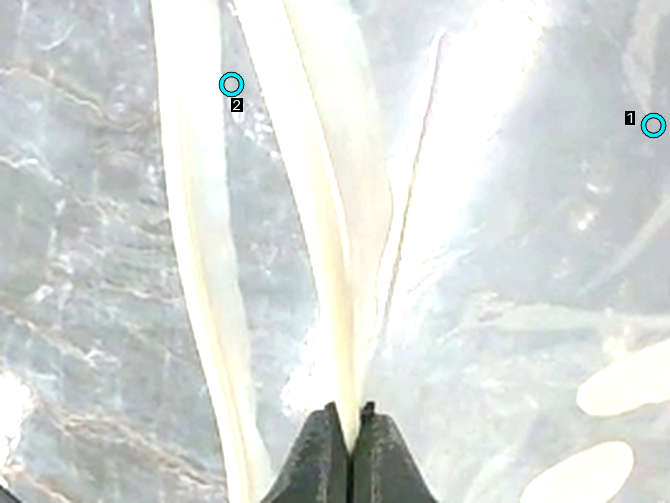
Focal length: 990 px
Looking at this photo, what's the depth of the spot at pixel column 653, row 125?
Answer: 10.8in.
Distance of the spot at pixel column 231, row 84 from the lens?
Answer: 13.3in.
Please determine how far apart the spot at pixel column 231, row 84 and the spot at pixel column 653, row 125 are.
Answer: 5.6in.
